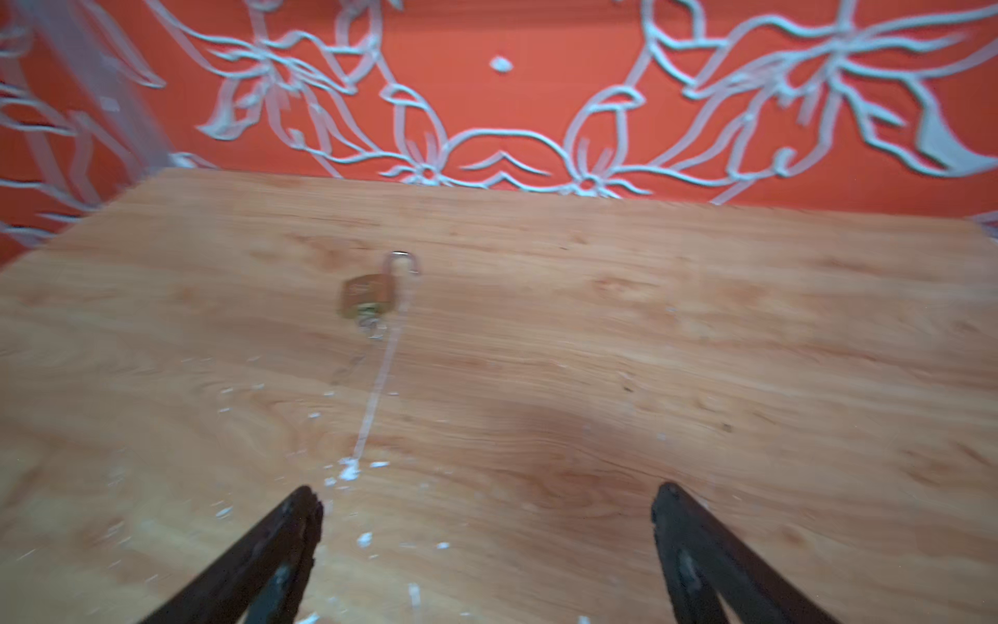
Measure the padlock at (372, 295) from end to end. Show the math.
True size ≈ 5.1 cm
Endpoints: (341, 298), (394, 293)
Size in the image = √((394 − 341)² + (298 − 293)²) = 53 px
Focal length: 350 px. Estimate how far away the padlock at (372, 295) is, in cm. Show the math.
Depth = focal length × true size ÷ size in the image = 350 × 5.1 ÷ 53 = 33.7 cm
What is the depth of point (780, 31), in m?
0.328
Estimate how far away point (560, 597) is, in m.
0.194
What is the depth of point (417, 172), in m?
0.529
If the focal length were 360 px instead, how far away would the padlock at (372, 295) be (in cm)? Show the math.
Depth = focal length × true size ÷ size in the image = 360 × 5.1 ÷ 53 = 34.6 cm
